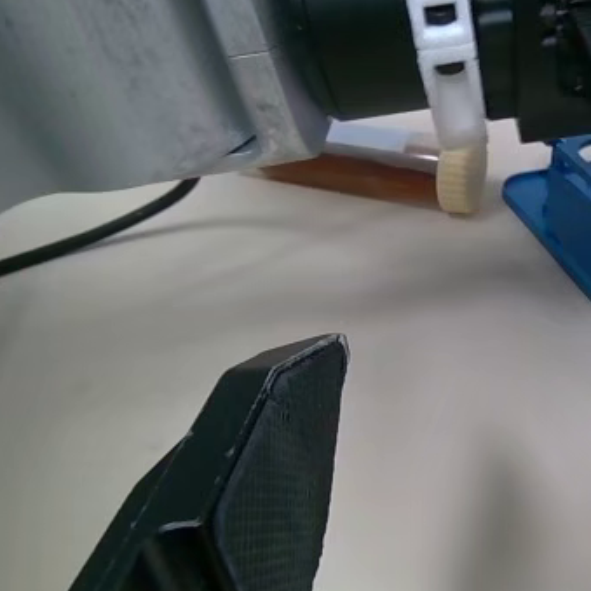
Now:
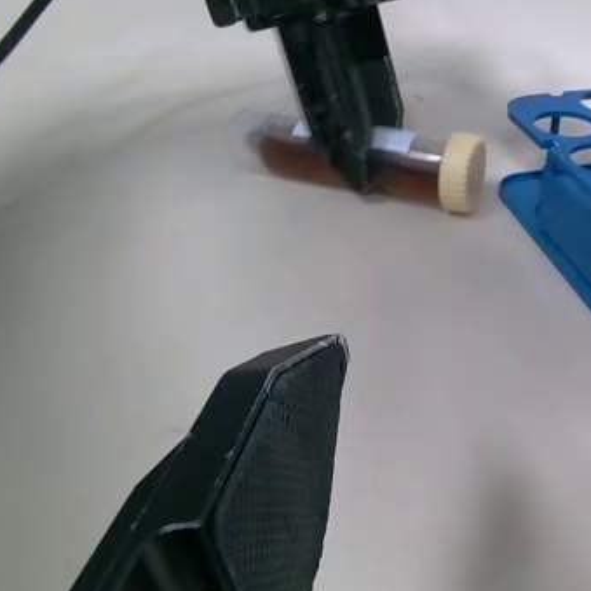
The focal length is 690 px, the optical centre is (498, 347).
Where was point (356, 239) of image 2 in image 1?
[350, 245]
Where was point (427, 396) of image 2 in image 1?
[428, 416]
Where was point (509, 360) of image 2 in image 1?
[517, 373]
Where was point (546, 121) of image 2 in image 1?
hidden
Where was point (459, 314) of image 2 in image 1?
[461, 324]
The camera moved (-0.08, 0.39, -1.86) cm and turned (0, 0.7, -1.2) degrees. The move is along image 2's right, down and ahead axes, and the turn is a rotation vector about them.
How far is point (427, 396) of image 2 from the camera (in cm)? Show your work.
In image 1: (428, 416)
Lens distortion: small
Corrected for the turn = (428, 416) rotated by (0, -0.7, 1.2) degrees = (418, 415)
Disparity in y = 415 − 396 = 19 px
Pixels from centre = 415 − 347 = 68 px
Depth = (focal length × move down − pixels from centre × move ahead) ÷ disparity = (690 × 0.39 − 68 × (-1.86)) ÷ 19 = (269.1 − (-126.48)) ÷ 19 = 395.58 ÷ 19 = 20.8 cm
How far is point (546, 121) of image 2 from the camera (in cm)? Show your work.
In image 1: hidden, so can't triangulate
Depth ≈ 32.9 cm
